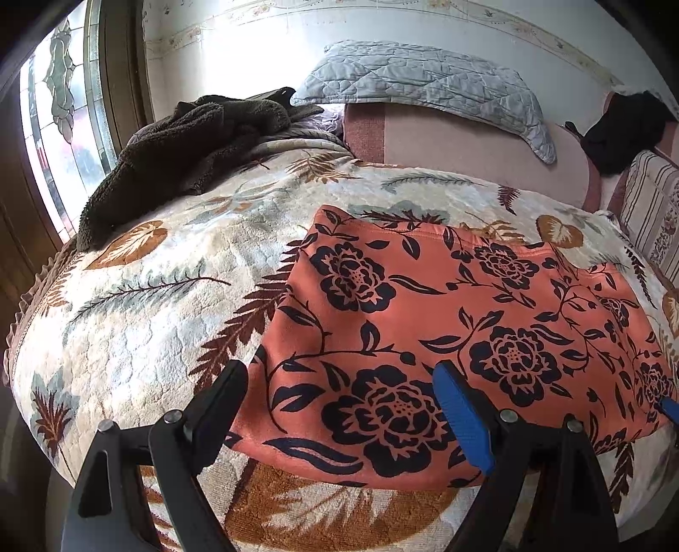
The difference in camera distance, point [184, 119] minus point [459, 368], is twenty-four centimetres.
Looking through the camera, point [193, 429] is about six centimetres away.
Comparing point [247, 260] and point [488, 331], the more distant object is point [247, 260].
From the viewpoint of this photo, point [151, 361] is seventeen centimetres away.
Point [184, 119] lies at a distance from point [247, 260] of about forty-three centimetres.
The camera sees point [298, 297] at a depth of twenty centimetres.
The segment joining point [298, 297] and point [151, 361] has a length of fourteen centimetres.
